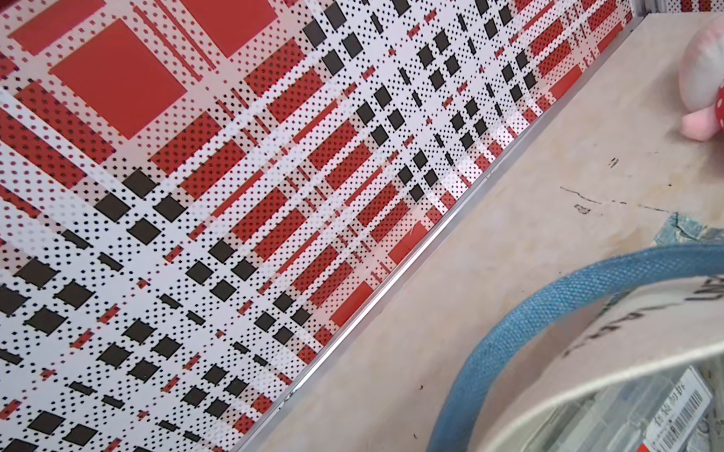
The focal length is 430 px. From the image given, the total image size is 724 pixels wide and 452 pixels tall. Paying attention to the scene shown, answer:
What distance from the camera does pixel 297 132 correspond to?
535 millimetres

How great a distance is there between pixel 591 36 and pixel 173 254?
68.1 centimetres

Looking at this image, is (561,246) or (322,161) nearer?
(561,246)

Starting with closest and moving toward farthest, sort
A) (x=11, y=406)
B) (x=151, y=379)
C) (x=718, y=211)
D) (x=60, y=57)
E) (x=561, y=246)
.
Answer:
1. (x=718, y=211)
2. (x=60, y=57)
3. (x=561, y=246)
4. (x=11, y=406)
5. (x=151, y=379)

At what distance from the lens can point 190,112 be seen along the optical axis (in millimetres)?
483

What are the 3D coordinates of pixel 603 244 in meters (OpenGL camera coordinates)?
(0.259, -0.018, -0.423)

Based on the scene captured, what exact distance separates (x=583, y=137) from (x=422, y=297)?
303mm

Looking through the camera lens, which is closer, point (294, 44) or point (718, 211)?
point (718, 211)

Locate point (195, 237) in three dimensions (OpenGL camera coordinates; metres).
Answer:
(-0.171, -0.013, -0.523)

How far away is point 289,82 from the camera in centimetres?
51.3

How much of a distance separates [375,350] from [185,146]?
0.963 ft

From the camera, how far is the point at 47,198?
1.500 feet

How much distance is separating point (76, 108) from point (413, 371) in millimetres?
388

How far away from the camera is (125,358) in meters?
0.531

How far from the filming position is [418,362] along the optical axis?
486 millimetres

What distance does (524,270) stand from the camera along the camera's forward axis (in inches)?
18.58

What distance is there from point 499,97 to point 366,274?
0.320 metres

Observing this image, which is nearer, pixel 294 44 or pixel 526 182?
pixel 294 44

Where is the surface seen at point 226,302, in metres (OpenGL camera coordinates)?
(-0.151, -0.087, -0.562)

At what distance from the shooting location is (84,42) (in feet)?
1.418

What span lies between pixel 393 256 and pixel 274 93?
0.263 meters

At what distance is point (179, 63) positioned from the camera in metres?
0.465

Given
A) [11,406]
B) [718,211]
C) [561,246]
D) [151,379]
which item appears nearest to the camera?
[718,211]
